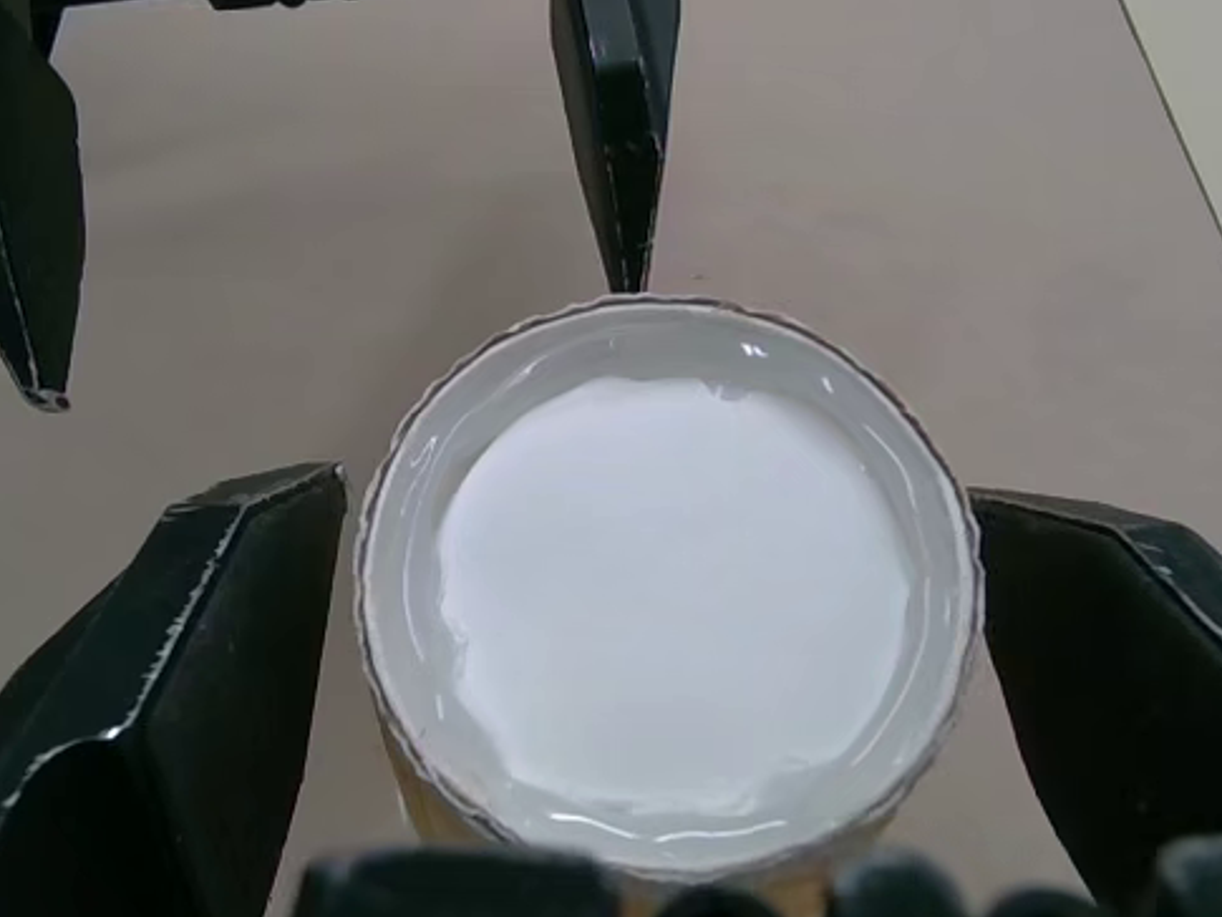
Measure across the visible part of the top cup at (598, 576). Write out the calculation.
Real span ≈ 5.4 cm
Edge pixels: (376, 476), (944, 732)
Apparent span = √((944 - 376)² + (732 - 476)²) = 623 px
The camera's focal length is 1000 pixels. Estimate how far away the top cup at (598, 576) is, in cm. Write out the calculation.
Distance = focal length · real span / apparent span = 1000 · 5.4 / 623 = 8.7 cm
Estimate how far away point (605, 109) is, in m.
0.12
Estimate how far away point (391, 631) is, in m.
0.09
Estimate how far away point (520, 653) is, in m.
0.08
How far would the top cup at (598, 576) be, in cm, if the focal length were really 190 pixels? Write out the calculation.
Distance = focal length · real span / apparent span = 190 · 5.4 / 623 = 1.6 cm
